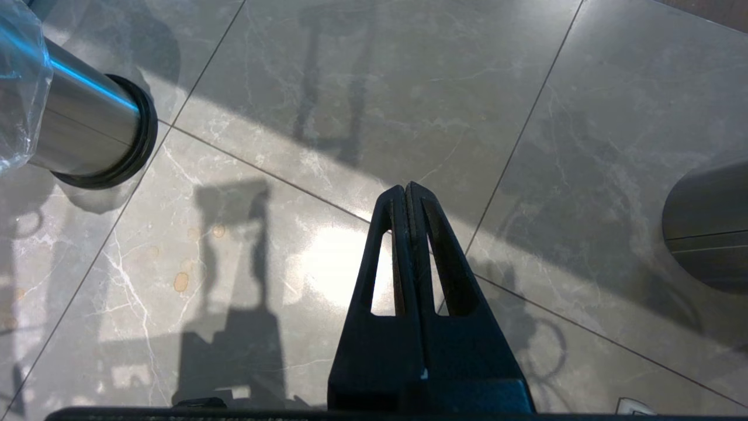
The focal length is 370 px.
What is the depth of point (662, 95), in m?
0.643
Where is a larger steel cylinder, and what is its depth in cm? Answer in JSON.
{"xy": [710, 223], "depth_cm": 53.0}
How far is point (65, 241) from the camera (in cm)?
68.4
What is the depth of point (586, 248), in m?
0.616
